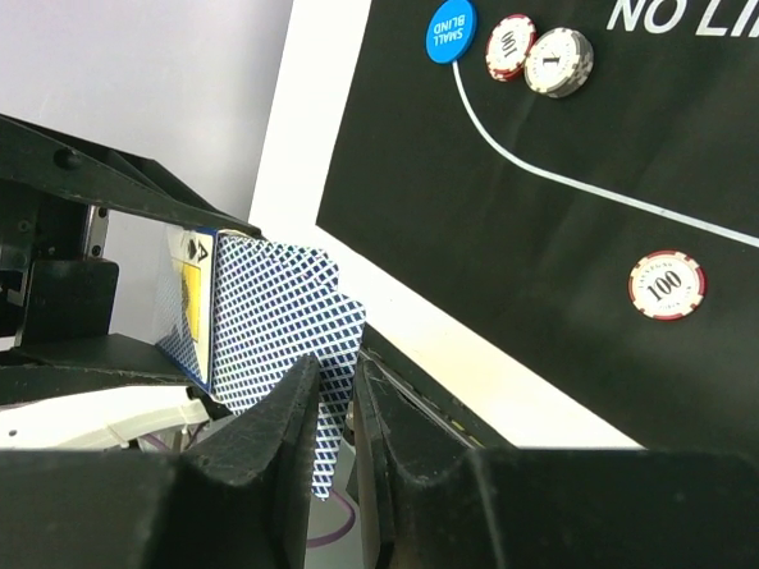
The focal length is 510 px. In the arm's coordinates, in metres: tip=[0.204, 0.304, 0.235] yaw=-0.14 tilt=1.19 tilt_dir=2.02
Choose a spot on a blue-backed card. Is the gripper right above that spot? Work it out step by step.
Blue-backed card: pixel (287, 321)
Where the gripper would land: (669, 342)
Offset right in the picture ≈ -0.016 m
Offset up in the picture ≈ 0.014 m
Picture right, in the arm's axes = (cos(yaw), sin(yaw)) = (cos(-0.14), sin(-0.14)) = (0.990, -0.140)
Picture up, in the arm's axes = (-sin(yaw), cos(yaw)) = (0.140, 0.990)
Move = offset right * picture right + offset up * picture up = -0.016 * (0.990, -0.140) + 0.014 * (0.140, 0.990) = (-0.014, 0.016) m
New position = tip + move = (0.204, 0.304) + (-0.014, 0.016) = (0.190, 0.320) m
Distance to move = sqrt((-0.014)^2 + 0.016^2) = 0.021 m
Lined up (within 0.02 m)? 0.021 >= 0.02, so no
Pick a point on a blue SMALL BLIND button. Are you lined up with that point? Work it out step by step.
Blue SMALL BLIND button: pixel (451, 31)
Where the gripper would land: (669, 342)
Offset right in the picture ≈ -0.155 m
Offset up in the picture ≈ 0.248 m
Picture right, in the arm's axes = (cos(yaw), sin(yaw)) = (cos(-0.14), sin(-0.14)) = (0.990, -0.140)
Picture up, in the arm's axes = (-sin(yaw), cos(yaw)) = (0.140, 0.990)
Move = offset right * picture right + offset up * picture up = -0.155 * (0.990, -0.140) + 0.248 * (0.140, 0.990) = (-0.119, 0.267) m
New position = tip + move = (0.204, 0.304) + (-0.119, 0.267) = (0.085, 0.571) m
Distance to move = sqrt((-0.119)^2 + 0.267^2) = 0.292 m
Lined up (within 0.02 m)? 0.292 >= 0.02, so no
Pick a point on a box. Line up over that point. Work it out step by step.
Box: pixel (190, 308)
Where the gripper would land: (669, 342)
Offset right in the picture ≈ -0.092 m
Offset up in the picture ≈ 0.018 m
Picture right, in the arm's axes = (cos(yaw), sin(yaw)) = (cos(-0.14), sin(-0.14)) = (0.990, -0.140)
Picture up, in the arm's axes = (-sin(yaw), cos(yaw)) = (0.140, 0.990)
Move = offset right * picture right + offset up * picture up = -0.092 * (0.990, -0.140) + 0.018 * (0.140, 0.990) = (-0.089, 0.031) m
New position = tip + move = (0.204, 0.304) + (-0.089, 0.031) = (0.115, 0.335) m
Distance to move = sqrt((-0.089)^2 + 0.031^2) = 0.094 m
Lined up before the move (within 0.02 m)? 0.094 >= 0.02, so no
